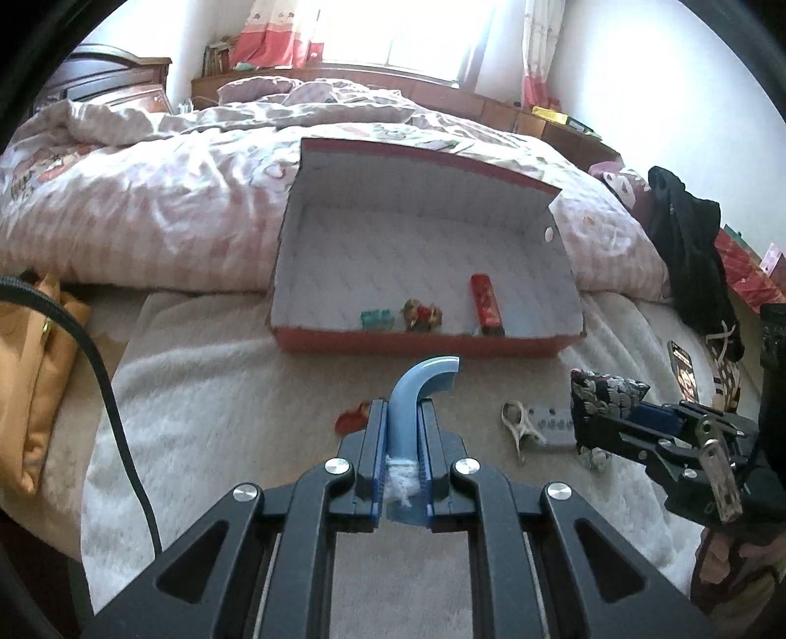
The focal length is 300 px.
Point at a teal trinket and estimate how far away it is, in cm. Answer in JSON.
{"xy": [377, 319], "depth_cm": 25.8}
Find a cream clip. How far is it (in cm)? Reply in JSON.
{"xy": [516, 422], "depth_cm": 21.8}
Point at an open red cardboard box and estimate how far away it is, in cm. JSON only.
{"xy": [423, 341], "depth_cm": 22.4}
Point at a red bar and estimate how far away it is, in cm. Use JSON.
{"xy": [486, 304], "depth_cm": 27.3}
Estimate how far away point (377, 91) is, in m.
0.93
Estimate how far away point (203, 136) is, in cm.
33.8
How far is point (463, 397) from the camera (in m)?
0.24
